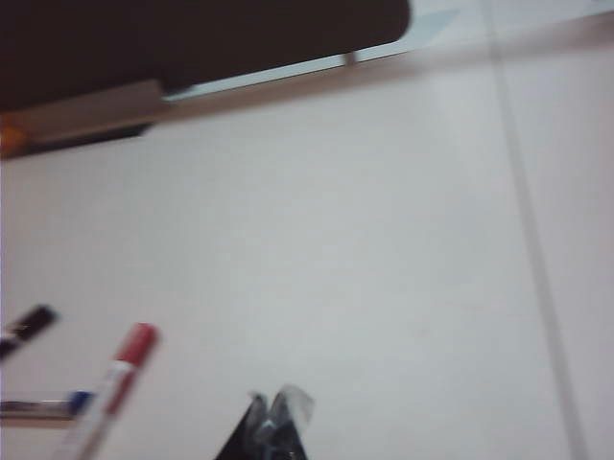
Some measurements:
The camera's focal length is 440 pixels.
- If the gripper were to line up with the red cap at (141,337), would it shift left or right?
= left
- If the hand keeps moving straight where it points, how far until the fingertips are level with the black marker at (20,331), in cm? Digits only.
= 19.5
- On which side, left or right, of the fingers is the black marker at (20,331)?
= left
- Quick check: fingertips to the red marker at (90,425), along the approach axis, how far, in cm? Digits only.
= 9.8
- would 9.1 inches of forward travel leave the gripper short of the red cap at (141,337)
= no
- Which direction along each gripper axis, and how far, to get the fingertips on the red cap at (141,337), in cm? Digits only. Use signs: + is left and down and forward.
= (+11.4, +14.4, +15.7)
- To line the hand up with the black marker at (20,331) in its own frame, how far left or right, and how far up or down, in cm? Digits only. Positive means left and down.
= (+23.5, +17.8)
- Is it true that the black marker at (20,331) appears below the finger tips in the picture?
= no
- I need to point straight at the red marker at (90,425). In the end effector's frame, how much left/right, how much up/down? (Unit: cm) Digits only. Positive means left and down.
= (+12.7, +15.8)
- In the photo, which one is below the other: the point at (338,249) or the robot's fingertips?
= the robot's fingertips
